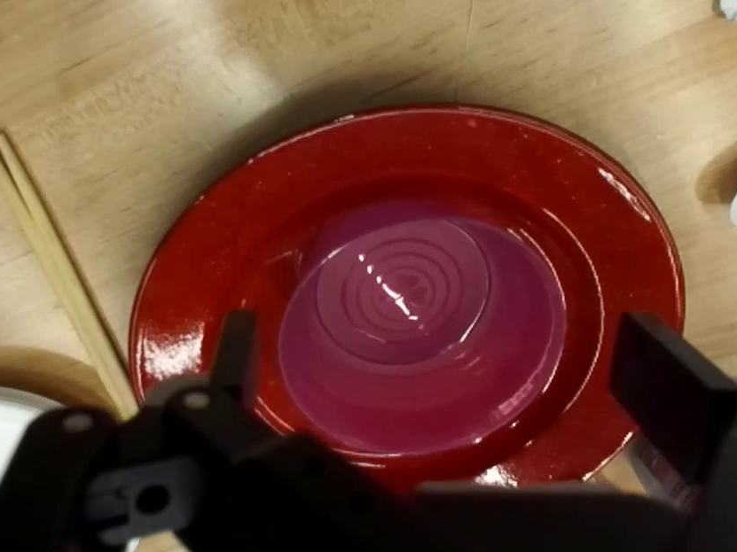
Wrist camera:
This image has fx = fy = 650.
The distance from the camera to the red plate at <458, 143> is 10.1 inches.
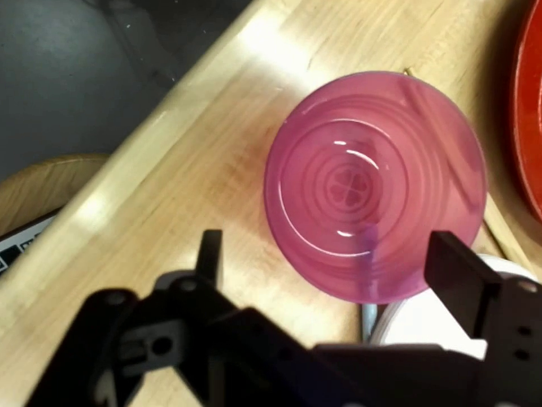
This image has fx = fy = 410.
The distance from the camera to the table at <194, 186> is 9.6 inches.
